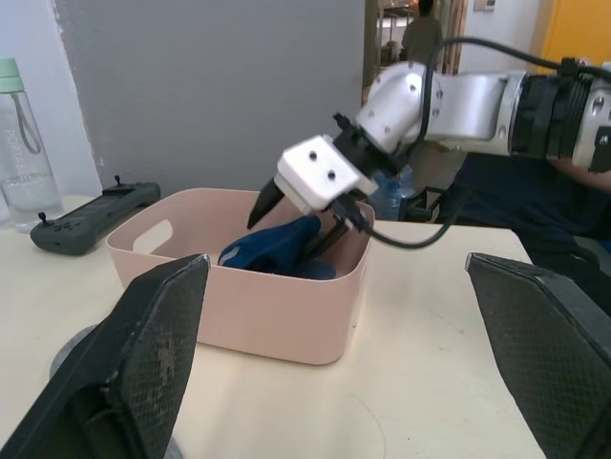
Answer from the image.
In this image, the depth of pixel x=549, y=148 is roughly 11 inches.
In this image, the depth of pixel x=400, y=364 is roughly 13 inches.
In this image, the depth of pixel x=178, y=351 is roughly 3 inches.
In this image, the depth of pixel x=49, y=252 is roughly 21 inches.
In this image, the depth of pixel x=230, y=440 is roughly 11 inches.
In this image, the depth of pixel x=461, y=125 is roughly 12 inches.
